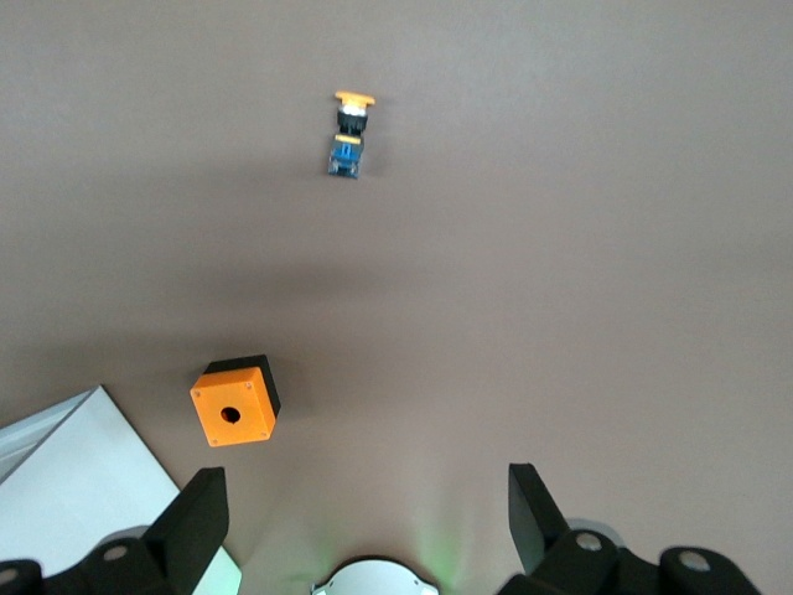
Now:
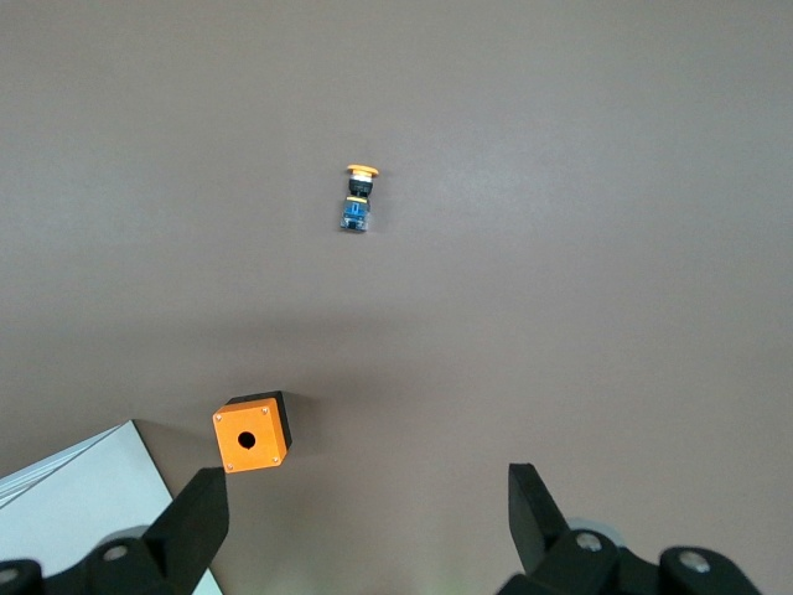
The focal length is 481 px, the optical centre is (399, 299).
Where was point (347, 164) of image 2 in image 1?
[336, 89]
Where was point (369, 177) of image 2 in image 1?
[364, 109]
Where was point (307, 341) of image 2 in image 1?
[293, 302]
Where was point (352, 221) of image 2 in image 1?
[342, 166]
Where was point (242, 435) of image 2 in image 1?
[225, 410]
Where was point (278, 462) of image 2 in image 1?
[266, 436]
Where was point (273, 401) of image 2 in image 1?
[257, 370]
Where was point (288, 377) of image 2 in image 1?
[272, 338]
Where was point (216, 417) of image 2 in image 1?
[194, 391]
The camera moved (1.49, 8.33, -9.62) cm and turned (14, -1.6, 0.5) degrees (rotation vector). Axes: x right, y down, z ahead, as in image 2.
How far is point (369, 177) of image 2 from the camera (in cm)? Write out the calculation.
In image 1: (364, 109)
Lens distortion: small
Without the rotation = (364, 109) rotated by (-14, 1.6, -0.5) degrees = (378, 236)
Parallax in y = 236 - 177 = 59 px
Pixels from centre = 236 - 299 = -63 px
Depth = (focal length * move down - pixels from centre * move ahead) / parallax = (481 * 8.33 - (-63) * (-9.62)) / 59 = (4006.73 - 606.06) / 59 = 3400.67 / 59 = 57.6 cm
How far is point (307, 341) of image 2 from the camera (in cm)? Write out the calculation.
In image 1: (293, 302)
Lens distortion: small
Without the rotation = (293, 302) rotated by (-14, 1.6, -0.5) degrees = (304, 423)
Parallax in y = 423 - 341 = 82 px
Pixels from centre = 423 - 299 = 124 px
Depth = (focal length * move down - pixels from centre * move ahead) / parallax = (481 * 8.33 - 124 * (-9.62)) / 82 = (4006.73 - (-1192.88)) / 82 = 5199.61 / 82 = 63.4 cm
